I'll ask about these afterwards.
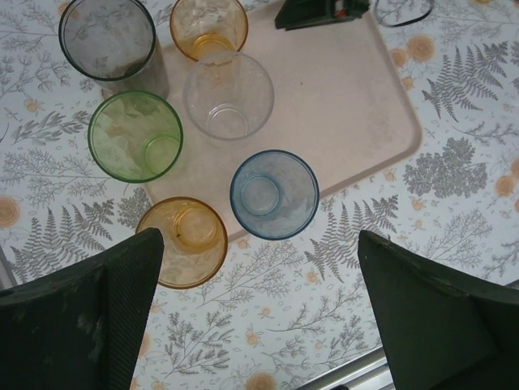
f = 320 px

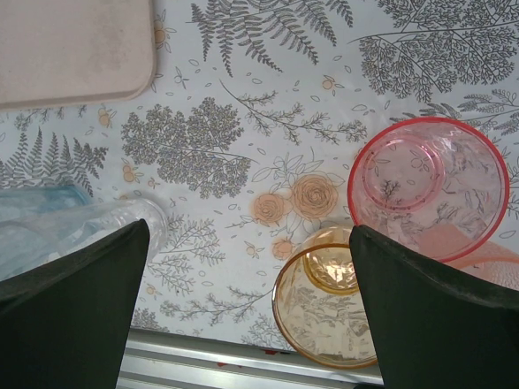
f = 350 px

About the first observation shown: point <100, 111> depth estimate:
28.0 cm
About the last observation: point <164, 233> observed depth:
33.3 cm
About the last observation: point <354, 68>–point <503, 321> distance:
24.8 cm
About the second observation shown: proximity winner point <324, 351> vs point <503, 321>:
point <503, 321>
